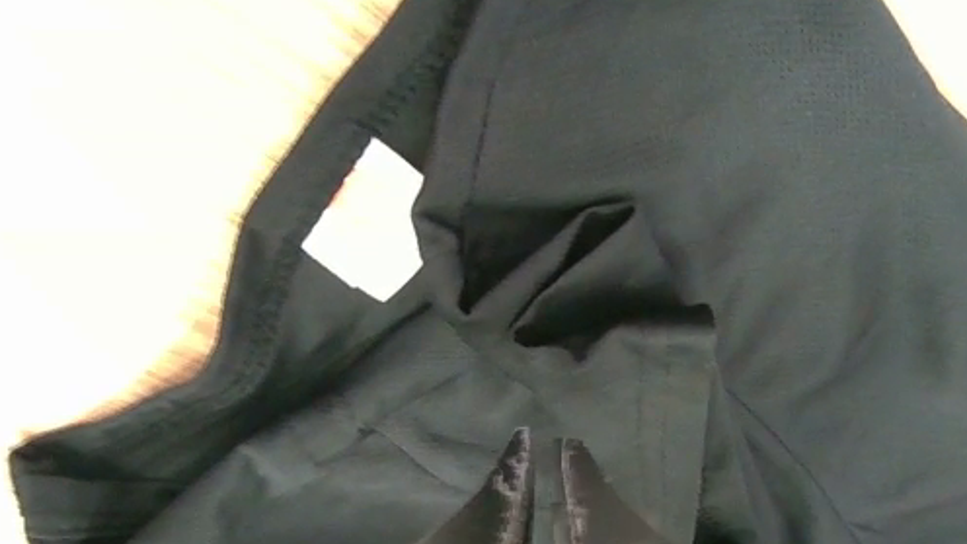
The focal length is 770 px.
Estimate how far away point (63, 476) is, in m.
0.183
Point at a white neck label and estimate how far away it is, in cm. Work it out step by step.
Position in the image: (371, 223)
Edge pixels: (344, 279), (416, 173)
Apparent size = √((416 − 344)² + (279 − 173)²) = 128 px
Physical size ≈ 3.0 cm
Distance from the camera = focal length × physical size ÷ apparent size = 770 × 3.0 ÷ 128 = 18.0 cm
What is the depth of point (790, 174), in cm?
17.6
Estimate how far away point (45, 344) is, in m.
0.169
